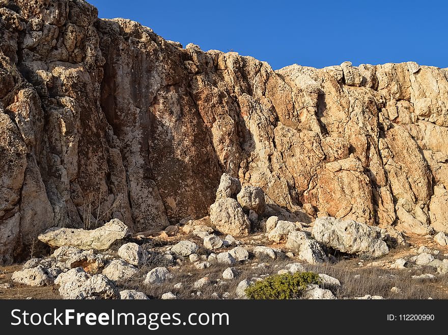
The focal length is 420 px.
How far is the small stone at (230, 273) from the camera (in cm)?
884.4
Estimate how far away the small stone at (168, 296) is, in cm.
699.2
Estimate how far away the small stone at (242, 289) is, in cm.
762.9
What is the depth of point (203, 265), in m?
9.805
